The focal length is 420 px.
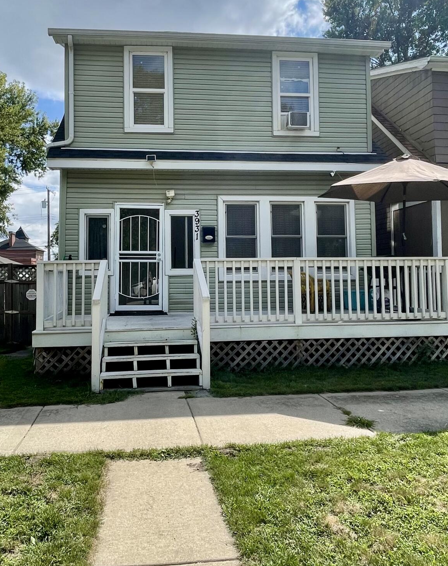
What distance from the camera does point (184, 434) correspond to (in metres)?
4.24

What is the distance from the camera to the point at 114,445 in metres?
3.94

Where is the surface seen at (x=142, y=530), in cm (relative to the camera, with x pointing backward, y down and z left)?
(-270, 151, 51)

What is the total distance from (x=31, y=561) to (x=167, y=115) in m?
7.74

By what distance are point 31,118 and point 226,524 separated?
27.5m

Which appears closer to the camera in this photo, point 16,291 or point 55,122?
point 16,291

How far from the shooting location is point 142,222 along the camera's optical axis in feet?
26.9

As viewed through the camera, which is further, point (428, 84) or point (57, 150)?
point (428, 84)

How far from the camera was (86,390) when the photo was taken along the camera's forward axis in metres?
5.59

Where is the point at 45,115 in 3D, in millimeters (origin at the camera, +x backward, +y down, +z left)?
(-25864, -10768, 11470)

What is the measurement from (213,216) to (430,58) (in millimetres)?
5893

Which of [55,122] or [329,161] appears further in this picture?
[55,122]

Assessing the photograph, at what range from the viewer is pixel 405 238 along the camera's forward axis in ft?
30.6

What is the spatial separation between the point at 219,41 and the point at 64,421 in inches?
295

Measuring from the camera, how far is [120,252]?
8142 mm

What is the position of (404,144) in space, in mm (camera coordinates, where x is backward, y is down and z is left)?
(-9863, -3268, -4231)

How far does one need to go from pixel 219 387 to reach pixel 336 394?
150 centimetres

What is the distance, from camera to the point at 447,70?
9.34m

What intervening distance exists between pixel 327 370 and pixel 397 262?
2.13m

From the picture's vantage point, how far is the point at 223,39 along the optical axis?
26.7 feet

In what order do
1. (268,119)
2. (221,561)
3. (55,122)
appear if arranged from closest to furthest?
(221,561) < (268,119) < (55,122)

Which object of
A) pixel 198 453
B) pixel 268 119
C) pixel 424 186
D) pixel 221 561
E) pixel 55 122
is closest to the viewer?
pixel 221 561

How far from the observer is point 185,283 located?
841 cm
